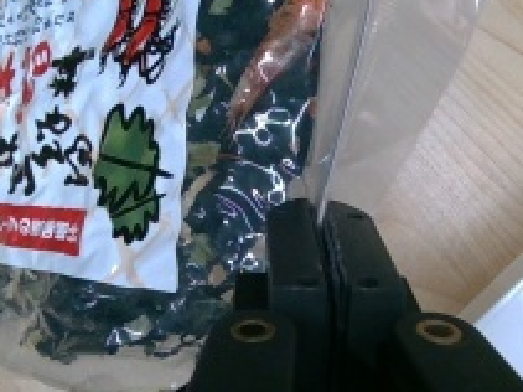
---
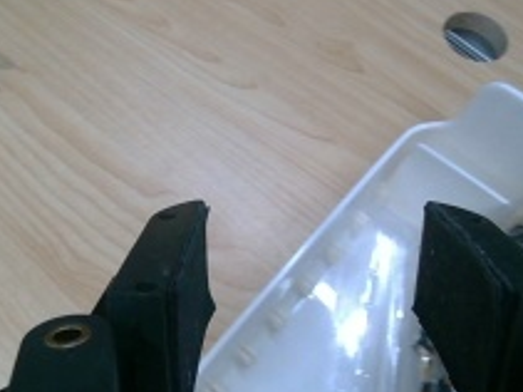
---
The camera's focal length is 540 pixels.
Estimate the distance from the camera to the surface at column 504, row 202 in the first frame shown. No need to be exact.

225 millimetres.

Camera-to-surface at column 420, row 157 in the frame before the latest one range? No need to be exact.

228 millimetres.

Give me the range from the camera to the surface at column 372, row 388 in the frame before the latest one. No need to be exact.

80 millimetres.

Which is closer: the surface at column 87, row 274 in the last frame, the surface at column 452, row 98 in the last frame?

The surface at column 87, row 274 in the last frame.

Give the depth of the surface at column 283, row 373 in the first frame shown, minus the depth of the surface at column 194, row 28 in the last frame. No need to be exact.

-322 millimetres.

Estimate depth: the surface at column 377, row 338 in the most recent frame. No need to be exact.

290 millimetres.

